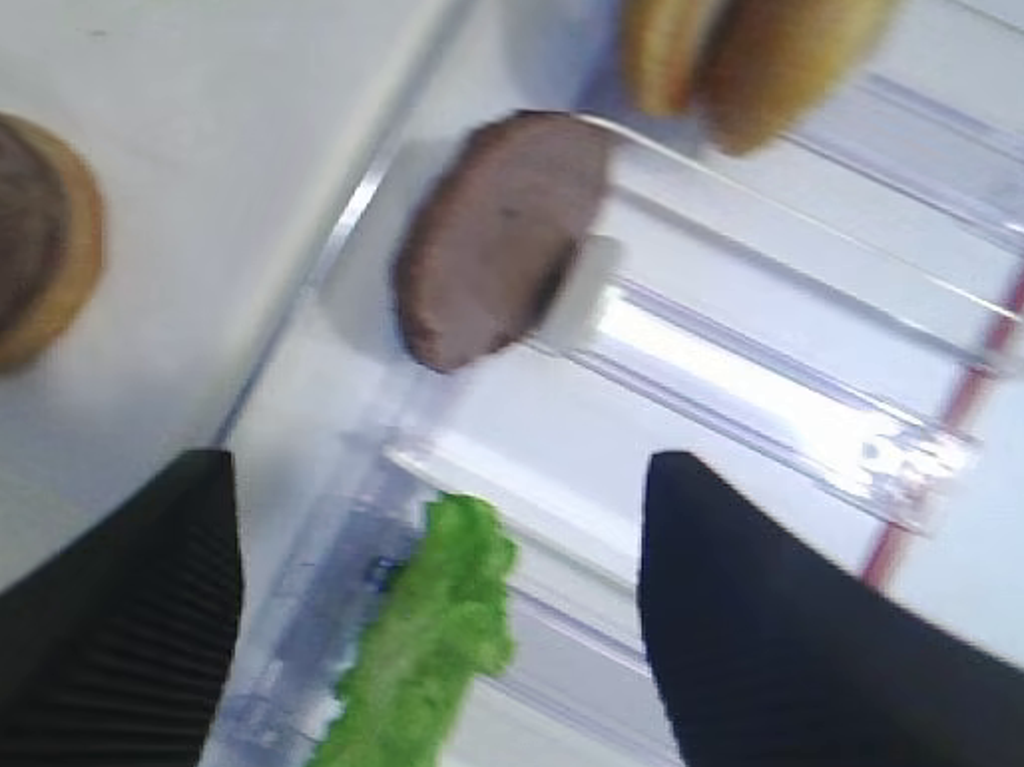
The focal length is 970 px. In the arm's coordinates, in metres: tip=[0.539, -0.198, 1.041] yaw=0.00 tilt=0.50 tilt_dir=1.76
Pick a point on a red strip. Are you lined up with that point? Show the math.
Red strip: at (971, 391)
Spot straight below the gripper: (504, 441)
Gap right in the picture ≈ 0.163 m
Gap up in the picture ≈ 0.019 m
Picture right, in the arm's axes = (cos(yaw), sin(yaw)) = (cos(0.00), sin(0.00)) = (1.000, 0.000)
Picture up, in the arm's axes = (-sin(yaw), cos(yaw)) = (0.000, 1.000)
Move = gap right × picture right + gap up × picture up = 0.163 × (1.000, 0.000) + 0.019 × (0.000, 1.000) = (0.163, 0.019) m
New position = tip + move = (0.539, -0.198) + (0.163, 0.019) = (0.702, -0.179) m
Distance to move = √(0.163² + 0.019²) = 0.164 m
Lined up (within 0.02 m)? 0.164 ≥ 0.02, so no
